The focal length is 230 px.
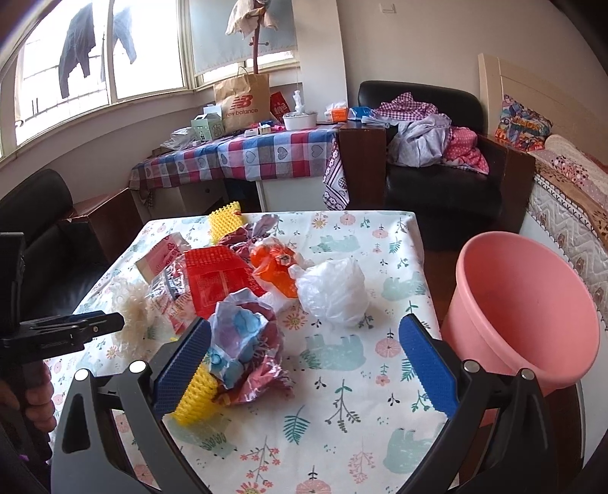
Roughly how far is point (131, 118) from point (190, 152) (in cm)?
64.5

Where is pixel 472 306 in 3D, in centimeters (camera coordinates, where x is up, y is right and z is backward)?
(-4.7, 14.0, -15.5)

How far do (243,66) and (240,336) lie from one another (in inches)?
78.48

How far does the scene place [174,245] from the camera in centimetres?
29.8

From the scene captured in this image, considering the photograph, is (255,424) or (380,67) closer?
(255,424)

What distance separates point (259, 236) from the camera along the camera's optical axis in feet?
1.029

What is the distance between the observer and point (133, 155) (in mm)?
1155

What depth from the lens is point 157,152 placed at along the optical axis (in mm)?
1247

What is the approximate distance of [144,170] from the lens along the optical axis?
114.7 cm

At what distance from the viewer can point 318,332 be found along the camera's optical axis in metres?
0.212

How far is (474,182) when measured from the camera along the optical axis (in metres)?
0.791

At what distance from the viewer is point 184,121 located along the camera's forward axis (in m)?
1.502

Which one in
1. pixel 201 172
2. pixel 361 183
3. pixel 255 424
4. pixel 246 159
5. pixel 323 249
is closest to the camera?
pixel 255 424

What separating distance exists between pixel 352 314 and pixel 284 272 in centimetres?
7.9

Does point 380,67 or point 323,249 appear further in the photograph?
point 380,67

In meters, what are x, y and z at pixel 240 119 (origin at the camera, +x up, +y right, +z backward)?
(0.776, -0.385, -1.197)

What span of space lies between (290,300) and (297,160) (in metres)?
0.846

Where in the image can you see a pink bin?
(524, 315)
